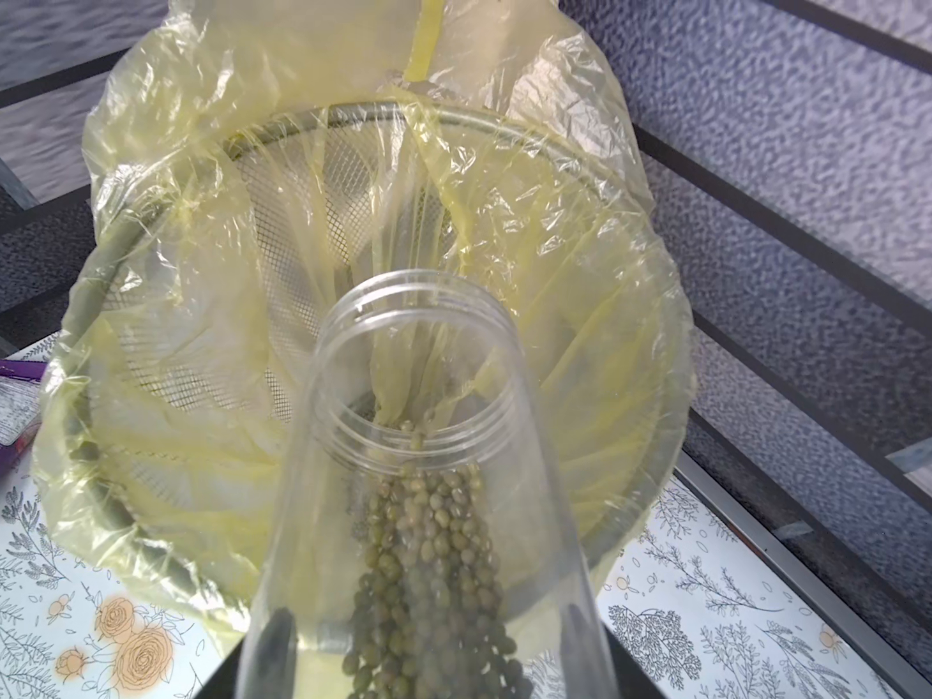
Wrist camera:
Distance from the fingertips to the yellow bag near (469,166): 20.4 centimetres.
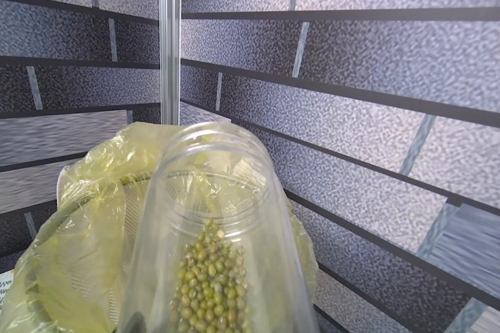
Distance from the fingertips to the yellow bag near (66,293): 13.5 centimetres.
